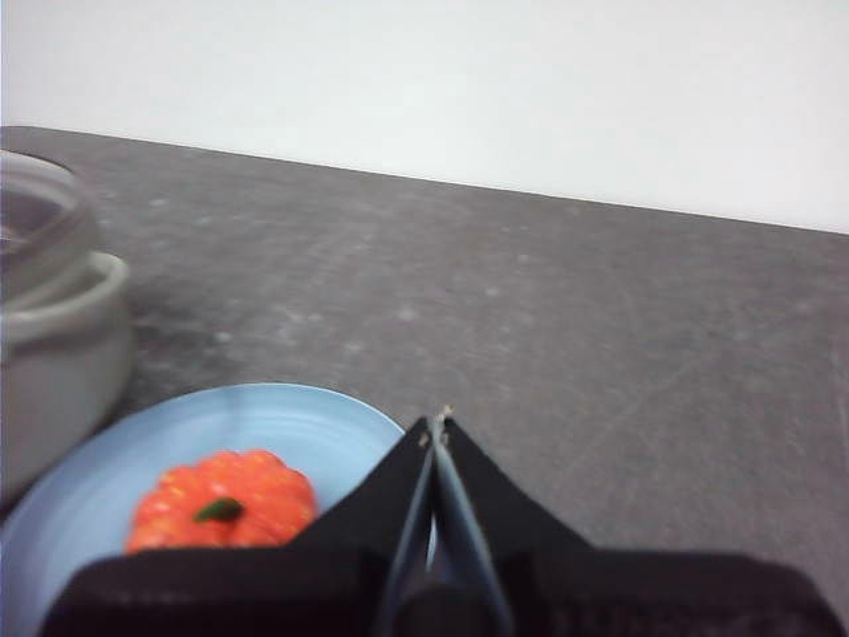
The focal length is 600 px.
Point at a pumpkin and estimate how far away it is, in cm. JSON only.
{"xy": [223, 502], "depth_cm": 24.4}
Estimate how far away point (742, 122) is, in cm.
66.4
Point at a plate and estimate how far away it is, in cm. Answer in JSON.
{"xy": [200, 430], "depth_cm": 35.8}
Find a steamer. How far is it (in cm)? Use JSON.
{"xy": [53, 360], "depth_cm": 28.5}
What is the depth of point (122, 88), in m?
0.851
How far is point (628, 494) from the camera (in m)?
0.343
